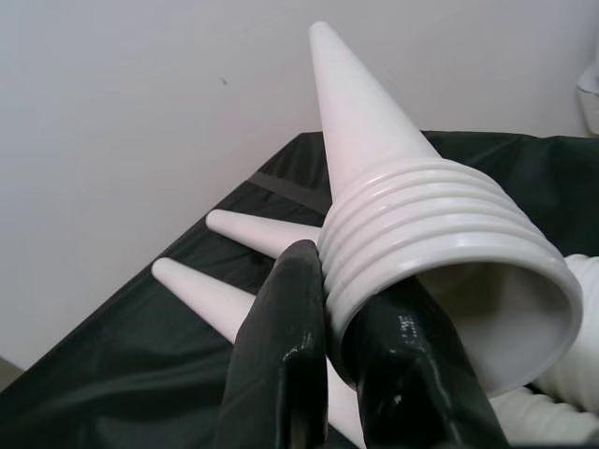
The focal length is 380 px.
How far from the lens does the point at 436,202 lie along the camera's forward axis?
0.216ft

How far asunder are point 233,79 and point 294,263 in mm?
497

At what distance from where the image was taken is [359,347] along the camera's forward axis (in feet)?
0.200

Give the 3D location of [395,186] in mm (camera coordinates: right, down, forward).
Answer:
(18, -6, 71)

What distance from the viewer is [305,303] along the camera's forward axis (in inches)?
2.38

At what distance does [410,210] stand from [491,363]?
39 mm

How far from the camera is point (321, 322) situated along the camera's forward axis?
5.9cm

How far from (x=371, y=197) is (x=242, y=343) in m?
0.035

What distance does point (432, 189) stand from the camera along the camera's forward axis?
68 mm

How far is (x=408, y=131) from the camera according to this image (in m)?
0.110

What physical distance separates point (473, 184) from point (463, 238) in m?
0.016

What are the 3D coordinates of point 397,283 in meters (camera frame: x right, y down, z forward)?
(0.016, 0.010, 0.062)

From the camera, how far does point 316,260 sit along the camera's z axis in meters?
0.073

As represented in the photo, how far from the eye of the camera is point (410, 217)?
6.5cm

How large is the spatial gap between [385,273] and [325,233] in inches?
0.89

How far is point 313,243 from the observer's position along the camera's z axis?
0.084 metres

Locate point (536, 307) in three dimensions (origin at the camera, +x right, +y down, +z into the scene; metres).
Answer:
(0.045, 0.017, 0.072)
